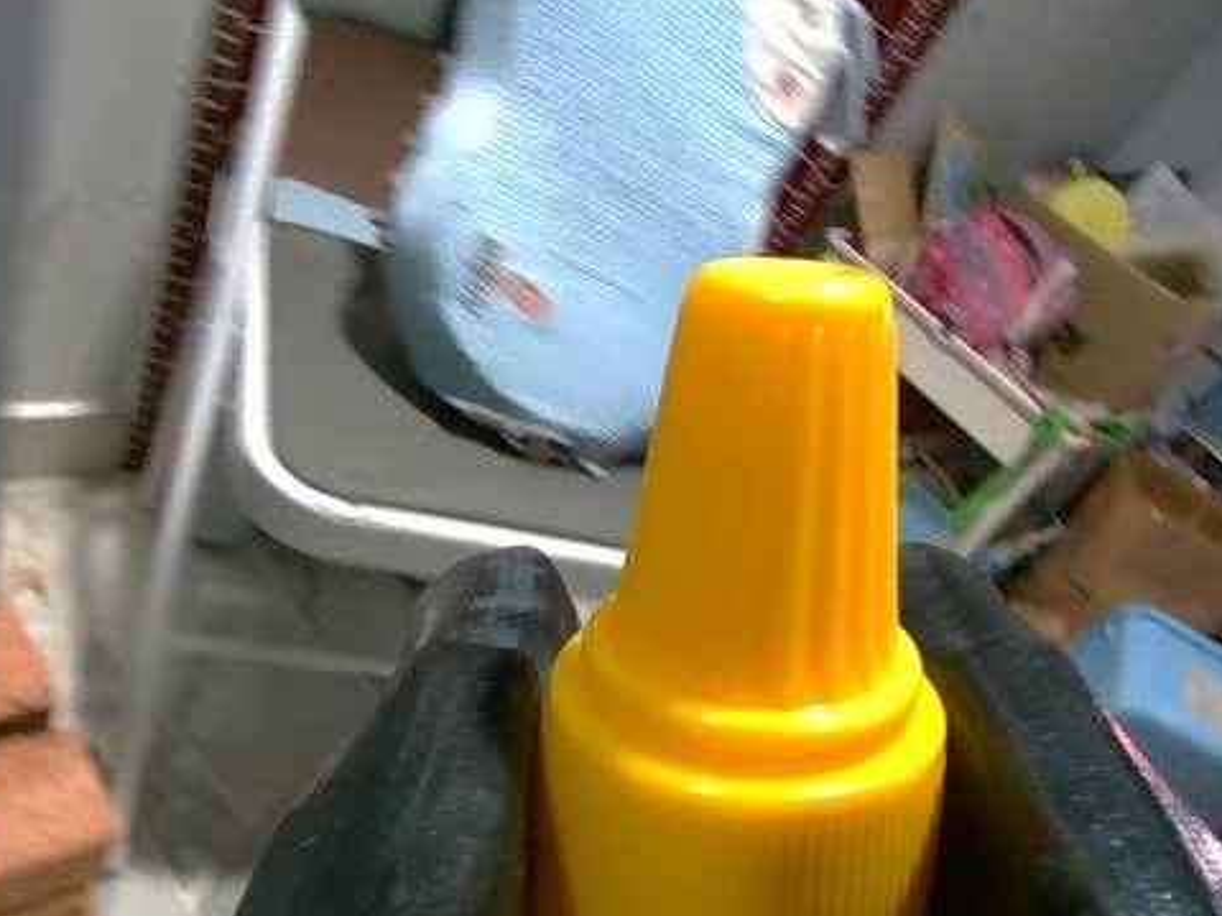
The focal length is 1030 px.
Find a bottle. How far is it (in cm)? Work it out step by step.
Location: (733, 705)
Edge pixels: (544, 709), (940, 709)
Span in pixels = 940 - 544 = 396 px
Real span ≈ 2.7 cm
Distance = focal length * real span / span in pixels = 1030 * 2.7 / 396 = 7.0 cm
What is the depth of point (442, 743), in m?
0.064
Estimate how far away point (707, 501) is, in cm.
6.4
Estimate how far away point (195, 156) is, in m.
0.861
